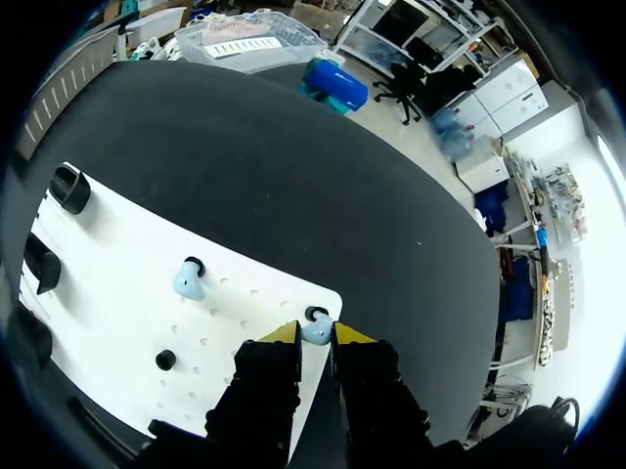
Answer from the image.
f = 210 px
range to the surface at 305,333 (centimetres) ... 9.0
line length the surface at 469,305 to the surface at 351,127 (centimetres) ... 28.4
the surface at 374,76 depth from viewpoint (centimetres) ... 188.8
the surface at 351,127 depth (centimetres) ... 21.0
